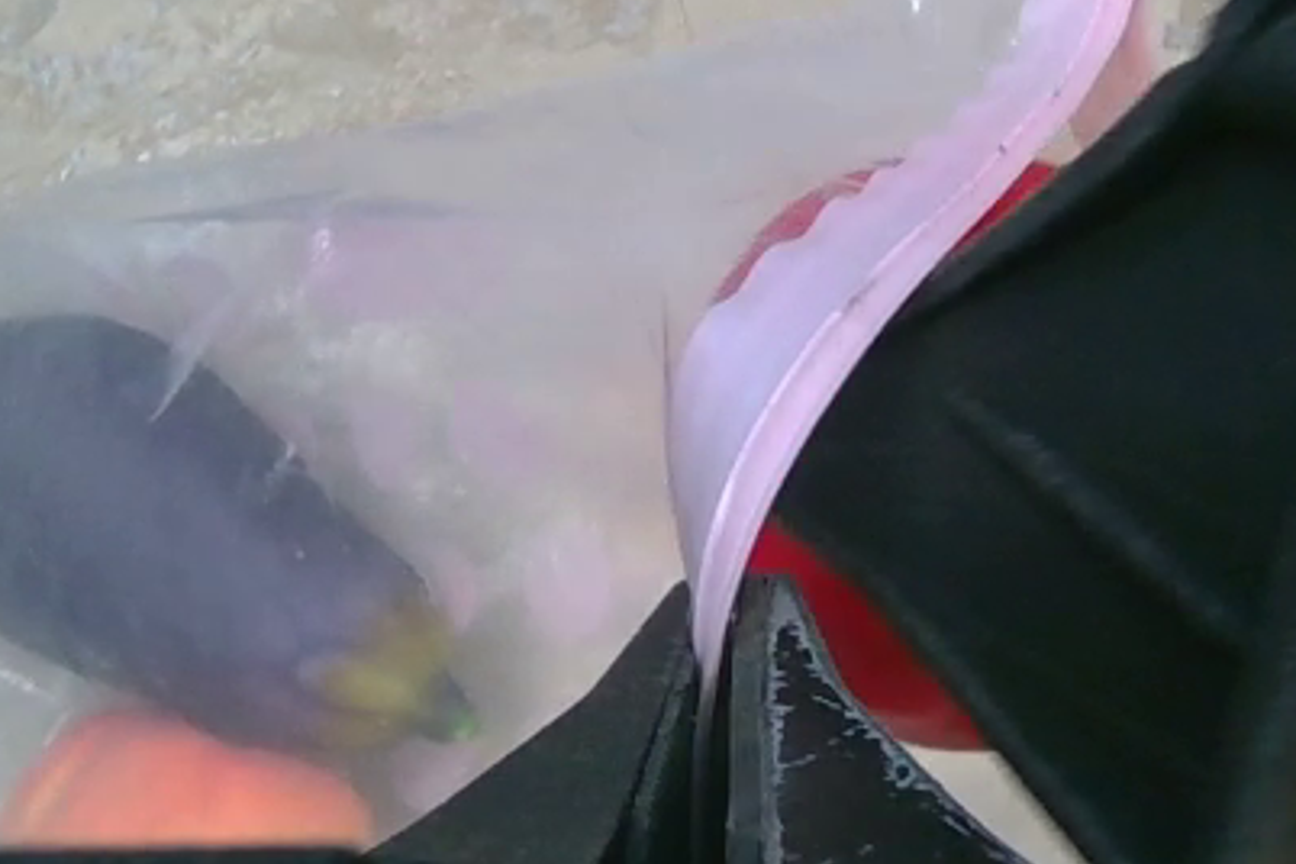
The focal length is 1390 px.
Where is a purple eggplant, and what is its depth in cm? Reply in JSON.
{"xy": [143, 523], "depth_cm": 29.6}
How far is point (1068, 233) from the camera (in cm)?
12.0
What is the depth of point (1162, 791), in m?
0.108
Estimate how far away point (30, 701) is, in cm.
35.1
